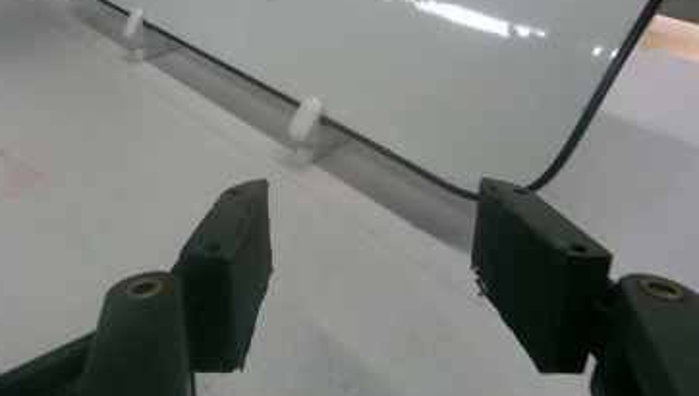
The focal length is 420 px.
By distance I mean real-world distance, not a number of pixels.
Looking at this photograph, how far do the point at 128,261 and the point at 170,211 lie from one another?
32 millimetres

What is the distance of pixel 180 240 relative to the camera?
0.625 feet

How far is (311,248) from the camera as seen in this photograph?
0.191 m

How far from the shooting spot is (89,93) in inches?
10.53

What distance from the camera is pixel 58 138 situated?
236mm

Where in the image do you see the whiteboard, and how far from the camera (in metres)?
(391,62), 0.196 metres

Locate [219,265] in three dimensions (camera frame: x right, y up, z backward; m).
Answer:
(-0.022, -0.011, -0.069)

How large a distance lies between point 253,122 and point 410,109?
0.106 meters

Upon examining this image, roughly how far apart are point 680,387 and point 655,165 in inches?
9.25

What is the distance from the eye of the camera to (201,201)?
20.7 cm

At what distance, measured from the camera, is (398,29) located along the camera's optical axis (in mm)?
195

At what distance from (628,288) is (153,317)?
0.238 ft

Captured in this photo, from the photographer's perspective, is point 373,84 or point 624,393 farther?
point 373,84

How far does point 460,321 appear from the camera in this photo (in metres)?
0.170

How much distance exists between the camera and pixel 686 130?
26.4 centimetres

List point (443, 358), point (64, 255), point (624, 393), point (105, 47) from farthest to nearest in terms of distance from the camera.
point (105, 47)
point (64, 255)
point (443, 358)
point (624, 393)

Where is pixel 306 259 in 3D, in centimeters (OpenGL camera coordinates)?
(-1.9, -2.7, -18.6)

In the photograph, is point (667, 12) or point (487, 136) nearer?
point (487, 136)
